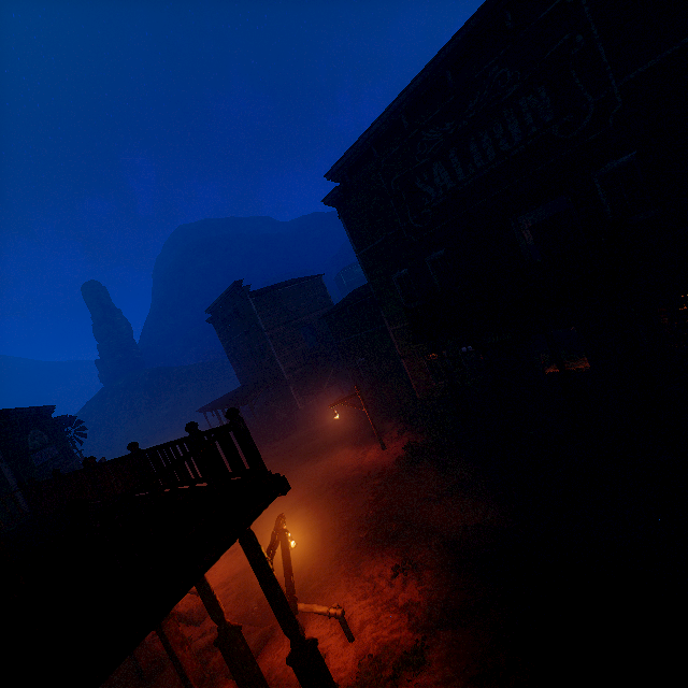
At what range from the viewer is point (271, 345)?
2886 cm

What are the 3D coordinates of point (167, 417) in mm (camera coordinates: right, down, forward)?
(-33157, 13807, 64500)

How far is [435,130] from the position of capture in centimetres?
1213

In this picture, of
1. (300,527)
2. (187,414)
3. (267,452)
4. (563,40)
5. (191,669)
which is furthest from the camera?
(187,414)

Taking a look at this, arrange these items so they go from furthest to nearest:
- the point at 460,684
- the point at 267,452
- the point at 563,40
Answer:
1. the point at 267,452
2. the point at 563,40
3. the point at 460,684

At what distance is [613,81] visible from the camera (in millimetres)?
8656

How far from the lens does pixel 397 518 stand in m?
10.9

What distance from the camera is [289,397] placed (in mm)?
29812

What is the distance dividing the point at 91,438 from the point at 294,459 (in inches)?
2843

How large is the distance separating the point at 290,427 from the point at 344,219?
17.7 metres

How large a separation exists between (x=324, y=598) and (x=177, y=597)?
7.18 metres

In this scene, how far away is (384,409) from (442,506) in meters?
11.6

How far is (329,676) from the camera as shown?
471 centimetres

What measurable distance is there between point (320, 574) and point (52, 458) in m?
18.1

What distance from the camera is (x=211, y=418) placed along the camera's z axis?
56.2 m

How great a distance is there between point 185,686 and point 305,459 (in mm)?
13056

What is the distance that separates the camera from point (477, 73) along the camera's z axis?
10.6 m

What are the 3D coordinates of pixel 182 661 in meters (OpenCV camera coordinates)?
(-3.05, 5.99, 6.48)

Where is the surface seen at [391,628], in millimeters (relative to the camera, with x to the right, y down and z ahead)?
(1027, 6106, 7387)

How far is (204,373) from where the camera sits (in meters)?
70.2

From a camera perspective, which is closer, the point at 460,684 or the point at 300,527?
the point at 460,684

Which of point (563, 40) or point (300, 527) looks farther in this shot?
point (300, 527)
